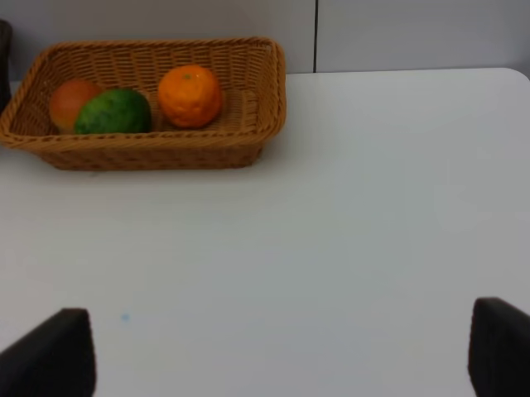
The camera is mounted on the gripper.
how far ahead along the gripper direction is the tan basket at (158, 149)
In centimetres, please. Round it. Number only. 39
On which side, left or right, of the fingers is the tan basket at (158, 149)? left
